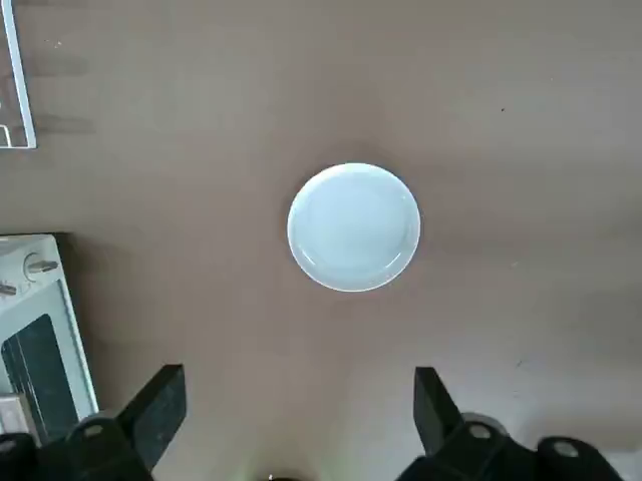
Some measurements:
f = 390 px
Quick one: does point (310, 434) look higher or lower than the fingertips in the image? lower
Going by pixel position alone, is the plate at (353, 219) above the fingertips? yes
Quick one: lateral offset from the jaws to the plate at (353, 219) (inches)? right by 1.8 inches
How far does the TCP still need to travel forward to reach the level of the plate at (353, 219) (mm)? 410 millimeters
